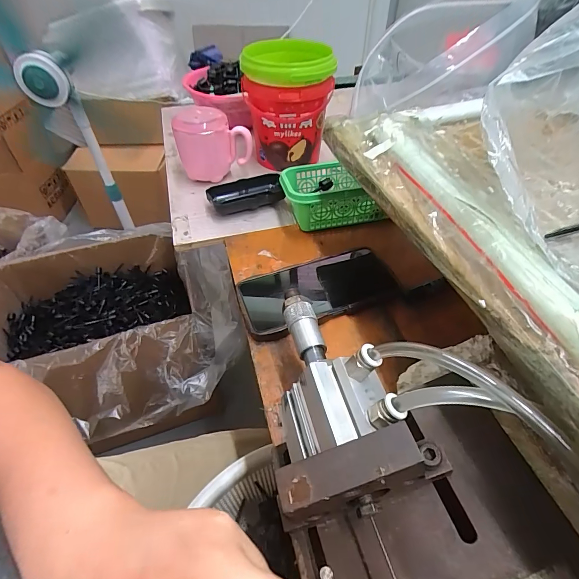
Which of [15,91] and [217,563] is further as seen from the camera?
[15,91]

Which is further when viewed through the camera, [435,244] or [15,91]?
[15,91]

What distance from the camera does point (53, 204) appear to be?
1677mm

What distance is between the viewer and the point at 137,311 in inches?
32.35

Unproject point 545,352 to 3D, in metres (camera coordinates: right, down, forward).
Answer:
(0.120, 0.030, 0.161)

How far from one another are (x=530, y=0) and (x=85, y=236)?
3.115 feet

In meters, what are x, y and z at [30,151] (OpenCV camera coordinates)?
(-1.069, -0.571, 1.417)

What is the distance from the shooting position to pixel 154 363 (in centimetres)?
68.3

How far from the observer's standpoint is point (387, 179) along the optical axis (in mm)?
278

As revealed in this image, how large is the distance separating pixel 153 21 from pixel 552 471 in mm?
1746

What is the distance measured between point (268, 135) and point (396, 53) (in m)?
0.22

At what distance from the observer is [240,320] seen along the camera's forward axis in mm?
700

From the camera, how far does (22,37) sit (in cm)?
73.9

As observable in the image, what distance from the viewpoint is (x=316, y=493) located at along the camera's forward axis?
0.16 m

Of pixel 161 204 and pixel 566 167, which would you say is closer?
pixel 566 167

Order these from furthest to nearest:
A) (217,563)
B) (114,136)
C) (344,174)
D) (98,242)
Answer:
(114,136)
(98,242)
(344,174)
(217,563)

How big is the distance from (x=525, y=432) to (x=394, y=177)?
20.2 centimetres

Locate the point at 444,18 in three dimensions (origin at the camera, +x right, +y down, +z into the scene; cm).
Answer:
(20.4, -35.7, 45.1)

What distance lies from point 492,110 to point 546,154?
5.88 inches

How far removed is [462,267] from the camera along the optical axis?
0.670ft

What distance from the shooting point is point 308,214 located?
0.42 meters

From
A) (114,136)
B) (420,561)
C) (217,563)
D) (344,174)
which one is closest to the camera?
(217,563)

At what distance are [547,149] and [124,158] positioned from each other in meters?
1.48
